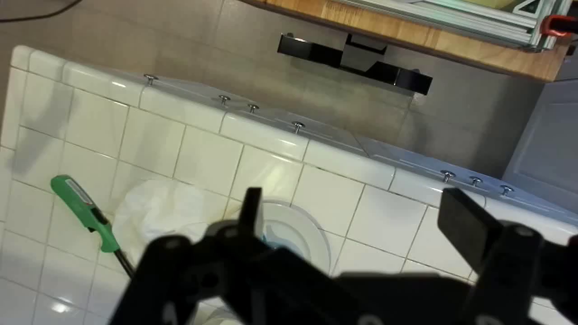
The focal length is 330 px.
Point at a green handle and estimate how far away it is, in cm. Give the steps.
Location: (67, 188)
Endpoints: (57, 176), (116, 250)
Size in the image = √((116 - 57)² + (250 - 176)²) = 95 px
Real size ≈ 17.7 cm
Distance = focal length · real size / size in the image = 330 · 17.7 / 95 = 61.5 cm
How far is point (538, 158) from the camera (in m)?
1.171
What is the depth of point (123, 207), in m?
0.617
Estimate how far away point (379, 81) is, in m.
1.411
